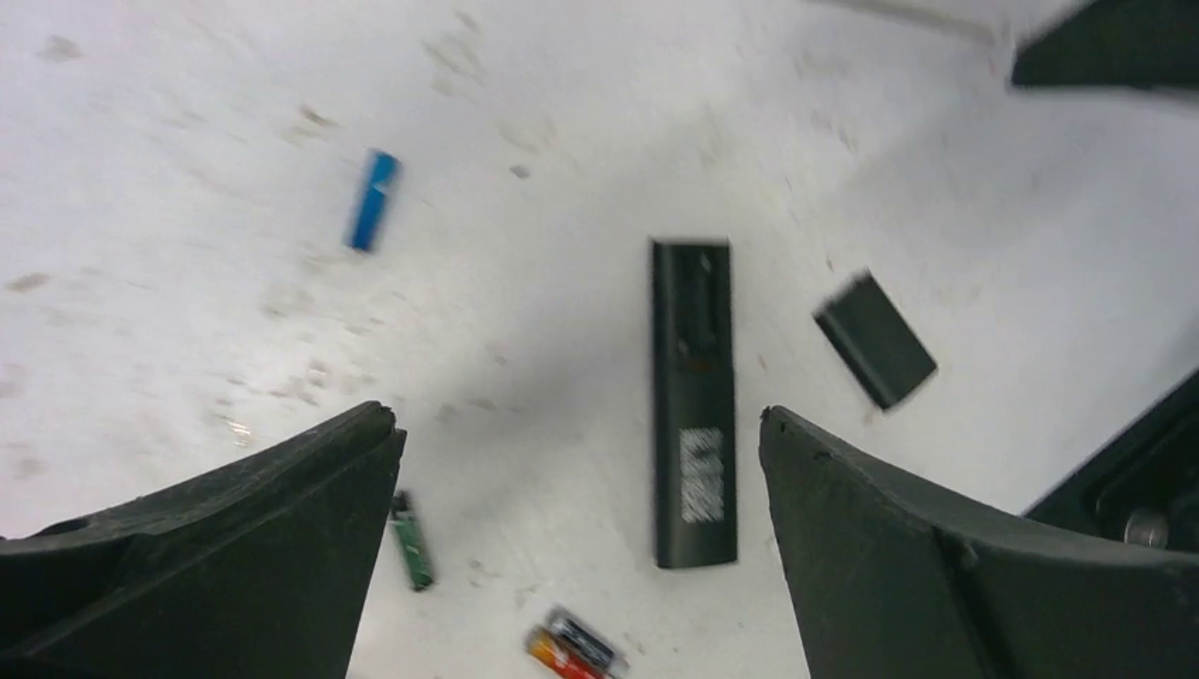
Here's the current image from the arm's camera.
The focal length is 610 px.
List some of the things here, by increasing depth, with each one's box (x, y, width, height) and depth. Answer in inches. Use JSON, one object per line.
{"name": "dark green stick", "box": [389, 491, 45, 100], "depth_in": 10.2}
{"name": "blue plastic stick", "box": [348, 150, 54, 102], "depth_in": 10.4}
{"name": "long black rectangular box", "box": [652, 242, 85, 327], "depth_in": 10.9}

